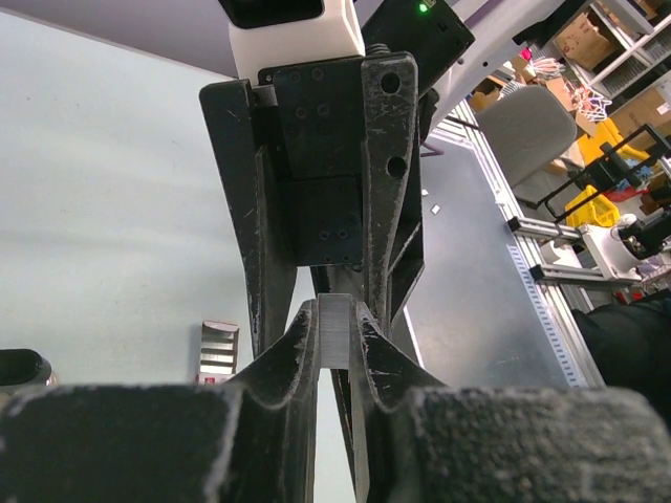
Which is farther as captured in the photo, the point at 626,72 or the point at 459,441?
the point at 626,72

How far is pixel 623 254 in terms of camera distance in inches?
37.93

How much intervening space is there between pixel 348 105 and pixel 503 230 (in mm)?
792

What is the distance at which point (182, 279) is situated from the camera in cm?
46.6

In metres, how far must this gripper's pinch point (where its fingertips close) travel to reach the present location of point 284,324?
0.050

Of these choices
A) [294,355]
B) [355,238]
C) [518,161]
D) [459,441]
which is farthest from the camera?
[518,161]

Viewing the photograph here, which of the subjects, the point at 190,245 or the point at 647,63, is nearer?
the point at 190,245

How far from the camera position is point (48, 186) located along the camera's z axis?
443 millimetres

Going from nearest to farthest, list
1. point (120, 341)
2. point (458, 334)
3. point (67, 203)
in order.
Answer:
point (120, 341) < point (67, 203) < point (458, 334)

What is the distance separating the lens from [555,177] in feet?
10.904

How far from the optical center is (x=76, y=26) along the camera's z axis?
60.4 cm

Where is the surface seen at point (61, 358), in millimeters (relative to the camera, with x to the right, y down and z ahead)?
(-254, 95, 370)

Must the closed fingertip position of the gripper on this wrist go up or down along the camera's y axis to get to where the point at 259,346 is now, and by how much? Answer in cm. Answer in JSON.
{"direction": "down", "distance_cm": 1.9}

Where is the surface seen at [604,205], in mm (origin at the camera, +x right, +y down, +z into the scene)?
(1915, -353, 2930)

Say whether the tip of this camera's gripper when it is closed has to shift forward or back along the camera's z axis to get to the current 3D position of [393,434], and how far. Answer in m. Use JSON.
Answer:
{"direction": "back", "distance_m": 0.104}

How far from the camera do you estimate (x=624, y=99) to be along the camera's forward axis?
3.714 m

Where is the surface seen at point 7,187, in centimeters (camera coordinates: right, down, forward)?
(-34.5, -7.1, 42.3)

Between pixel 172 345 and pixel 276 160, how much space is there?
0.298 metres

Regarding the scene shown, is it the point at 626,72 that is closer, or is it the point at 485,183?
the point at 485,183

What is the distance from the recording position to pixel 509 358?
2.257 ft

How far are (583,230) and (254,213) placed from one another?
105.9cm

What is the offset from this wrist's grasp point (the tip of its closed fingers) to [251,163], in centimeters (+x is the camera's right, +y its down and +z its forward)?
(-3.7, -5.8, 3.1)

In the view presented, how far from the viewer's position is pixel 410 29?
0.754ft

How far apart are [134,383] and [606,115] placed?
4.450 m

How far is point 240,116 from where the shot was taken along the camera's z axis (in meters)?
0.177

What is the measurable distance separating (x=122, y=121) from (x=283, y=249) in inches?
17.83

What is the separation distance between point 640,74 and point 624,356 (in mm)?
3852
